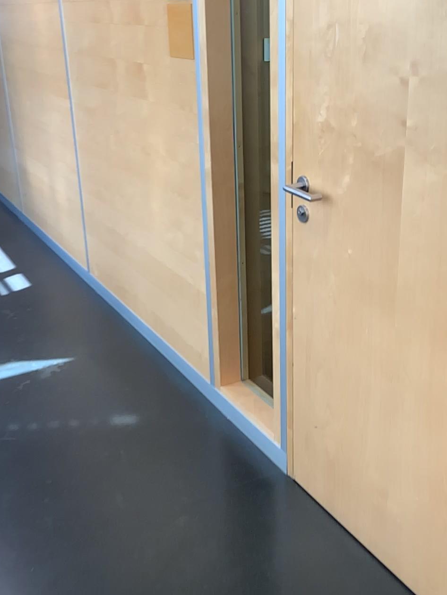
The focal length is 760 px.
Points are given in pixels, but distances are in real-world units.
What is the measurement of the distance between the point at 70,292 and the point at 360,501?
2.55 m

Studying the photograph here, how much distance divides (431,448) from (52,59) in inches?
128

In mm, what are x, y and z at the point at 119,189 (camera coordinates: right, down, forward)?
(-494, -511, 3577)

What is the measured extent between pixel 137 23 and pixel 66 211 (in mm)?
1749

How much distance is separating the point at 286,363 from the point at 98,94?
1.83 m

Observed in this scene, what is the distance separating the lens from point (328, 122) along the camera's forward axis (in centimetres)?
200

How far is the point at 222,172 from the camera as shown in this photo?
2722mm

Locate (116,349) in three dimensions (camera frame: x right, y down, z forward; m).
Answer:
(-0.51, 0.25, 3.58)

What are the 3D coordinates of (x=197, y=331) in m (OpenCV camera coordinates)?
(-0.11, 0.14, 3.13)

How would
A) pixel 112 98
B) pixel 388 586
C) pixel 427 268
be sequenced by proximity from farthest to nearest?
pixel 112 98
pixel 388 586
pixel 427 268

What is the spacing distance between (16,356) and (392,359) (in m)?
2.10

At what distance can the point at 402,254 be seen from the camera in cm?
184

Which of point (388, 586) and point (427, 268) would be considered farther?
point (388, 586)

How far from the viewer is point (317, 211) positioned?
213cm

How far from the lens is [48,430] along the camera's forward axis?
2.92 metres

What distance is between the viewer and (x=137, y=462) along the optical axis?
2.70 metres

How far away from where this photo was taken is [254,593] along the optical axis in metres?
2.10

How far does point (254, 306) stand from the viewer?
3.07 meters

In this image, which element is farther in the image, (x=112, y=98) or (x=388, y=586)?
(x=112, y=98)

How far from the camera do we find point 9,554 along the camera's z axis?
2.27m

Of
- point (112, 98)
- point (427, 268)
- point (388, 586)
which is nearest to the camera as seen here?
point (427, 268)

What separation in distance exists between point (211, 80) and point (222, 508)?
1.44 m
